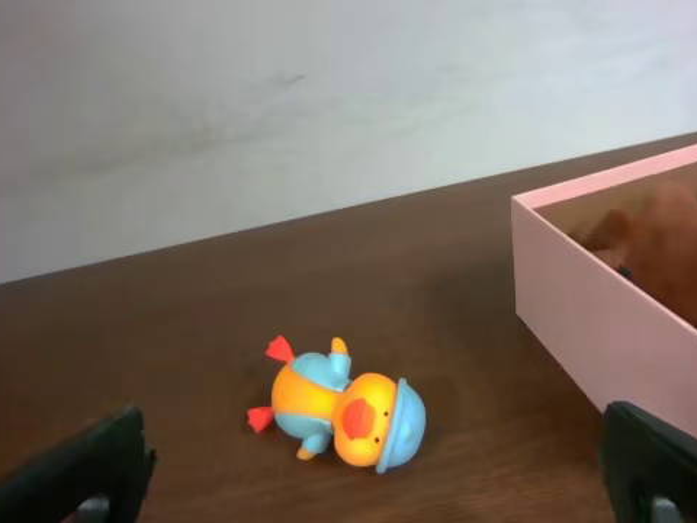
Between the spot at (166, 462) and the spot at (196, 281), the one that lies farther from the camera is the spot at (196, 281).
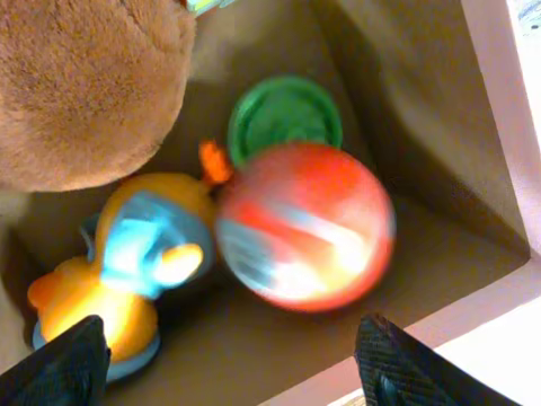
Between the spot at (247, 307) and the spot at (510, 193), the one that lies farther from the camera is the spot at (247, 307).
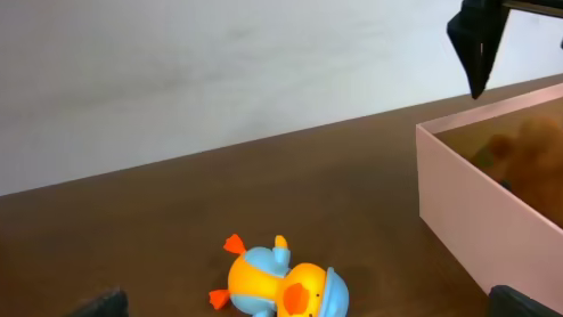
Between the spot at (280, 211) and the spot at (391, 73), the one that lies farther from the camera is the spot at (391, 73).
